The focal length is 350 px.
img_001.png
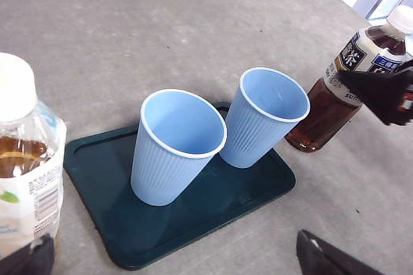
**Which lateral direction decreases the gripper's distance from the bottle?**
left

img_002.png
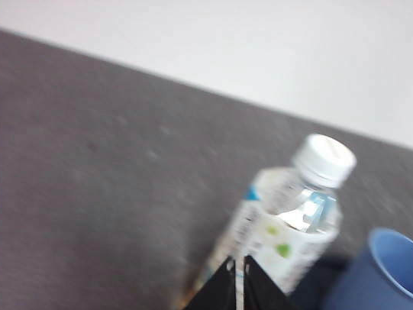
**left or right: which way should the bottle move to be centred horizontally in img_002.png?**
left

